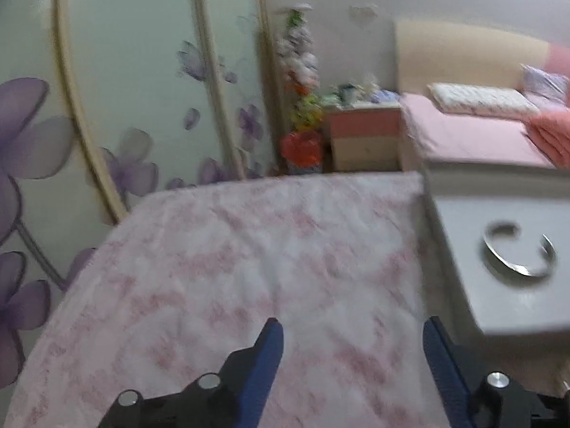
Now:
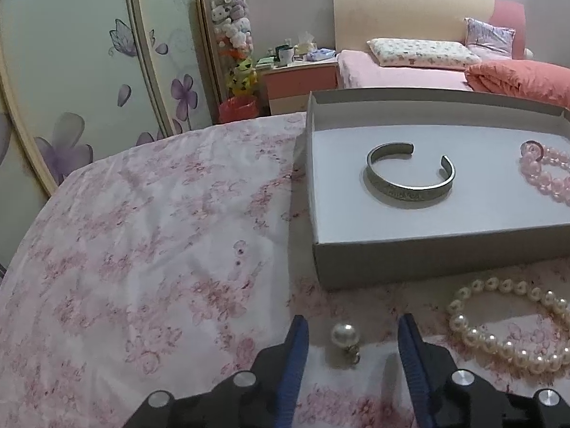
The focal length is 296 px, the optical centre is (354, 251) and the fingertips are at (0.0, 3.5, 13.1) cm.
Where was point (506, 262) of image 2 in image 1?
out of view
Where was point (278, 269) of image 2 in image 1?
[420, 344]
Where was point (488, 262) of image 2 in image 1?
out of view
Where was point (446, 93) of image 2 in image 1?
[537, 170]
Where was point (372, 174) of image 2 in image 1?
[490, 254]
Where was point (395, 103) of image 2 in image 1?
[497, 179]
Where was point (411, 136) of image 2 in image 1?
[512, 211]
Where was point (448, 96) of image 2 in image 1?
[539, 173]
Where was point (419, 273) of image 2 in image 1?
[539, 351]
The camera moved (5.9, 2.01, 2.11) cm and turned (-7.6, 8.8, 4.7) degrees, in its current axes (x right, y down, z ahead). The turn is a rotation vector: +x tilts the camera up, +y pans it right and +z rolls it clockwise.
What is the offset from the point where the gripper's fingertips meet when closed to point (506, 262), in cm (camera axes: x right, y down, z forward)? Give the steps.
Match in image 1: out of view, so can't triangulate
Depth by eye: about 15.2 cm
Right of the camera: about 8.7 cm
Down from the camera: about 0.6 cm
From the fingertips = (right, down, depth) - fingertips = (8.7, 0.6, 15.2) - (0.0, 3.5, 13.1) = (8.7, -2.9, 2.1) cm
Would closing now pinch that exact spot? no
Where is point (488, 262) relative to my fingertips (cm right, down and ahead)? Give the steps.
Match in image 1: out of view, so can't triangulate
Depth by eye: about 14.9 cm
Right of the camera: about 7.3 cm
Down from the camera: about 0.6 cm
From the fingertips = (right, down, depth) - fingertips = (7.3, 0.6, 14.9) - (0.0, 3.5, 13.1) = (7.3, -2.9, 1.8) cm
Would closing now pinch that exact spot? no
